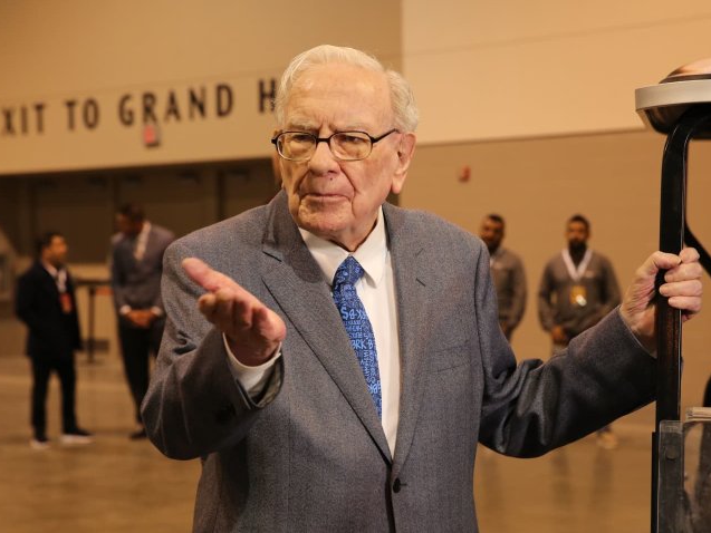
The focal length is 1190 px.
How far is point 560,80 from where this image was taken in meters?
11.4

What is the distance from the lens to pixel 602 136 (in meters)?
11.1

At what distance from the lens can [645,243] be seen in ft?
35.8

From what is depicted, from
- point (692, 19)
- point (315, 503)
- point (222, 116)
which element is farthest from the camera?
point (222, 116)

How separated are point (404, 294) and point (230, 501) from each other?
1.80 ft

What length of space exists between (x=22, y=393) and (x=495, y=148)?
5.94 metres

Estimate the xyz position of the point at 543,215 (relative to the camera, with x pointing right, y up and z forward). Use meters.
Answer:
(1.84, 0.50, 11.64)

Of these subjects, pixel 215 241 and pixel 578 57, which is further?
pixel 578 57

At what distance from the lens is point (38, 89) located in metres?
16.4

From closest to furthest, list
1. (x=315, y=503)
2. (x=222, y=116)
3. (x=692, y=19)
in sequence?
(x=315, y=503) → (x=692, y=19) → (x=222, y=116)

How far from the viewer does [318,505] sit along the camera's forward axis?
2294mm

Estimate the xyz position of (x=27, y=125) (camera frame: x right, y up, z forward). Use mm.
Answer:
(-4567, 1965, 16604)

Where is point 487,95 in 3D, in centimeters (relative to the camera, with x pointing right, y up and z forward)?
(133, 173, 1197)

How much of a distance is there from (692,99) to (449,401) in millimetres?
773

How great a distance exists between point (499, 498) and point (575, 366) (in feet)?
16.2

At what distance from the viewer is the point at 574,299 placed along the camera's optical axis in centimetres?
939

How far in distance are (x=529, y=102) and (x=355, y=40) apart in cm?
237

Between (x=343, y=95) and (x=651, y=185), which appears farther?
(x=651, y=185)

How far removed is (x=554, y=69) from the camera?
11.4 metres

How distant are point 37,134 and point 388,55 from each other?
6154 millimetres

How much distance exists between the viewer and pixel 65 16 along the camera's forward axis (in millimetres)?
16055

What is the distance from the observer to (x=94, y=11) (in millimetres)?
15751

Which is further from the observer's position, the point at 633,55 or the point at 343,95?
the point at 633,55
